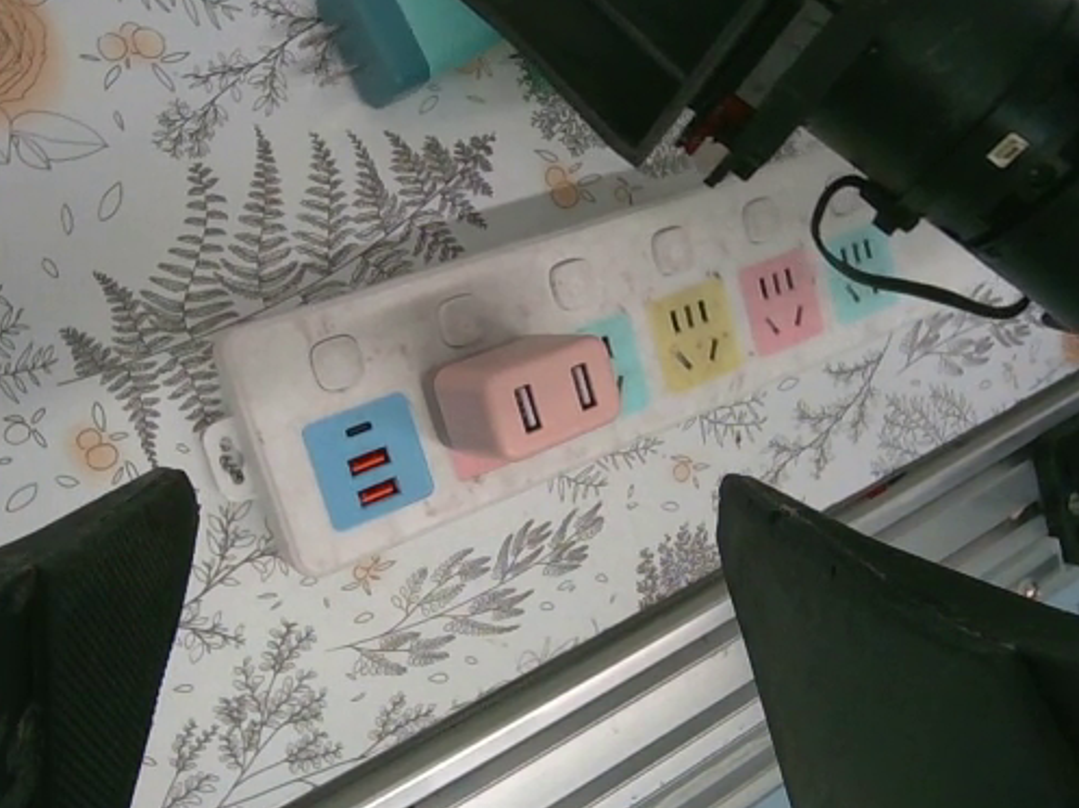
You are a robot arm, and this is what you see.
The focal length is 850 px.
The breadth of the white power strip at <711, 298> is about 0.075 meters.
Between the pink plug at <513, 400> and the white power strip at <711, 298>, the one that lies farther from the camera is the white power strip.
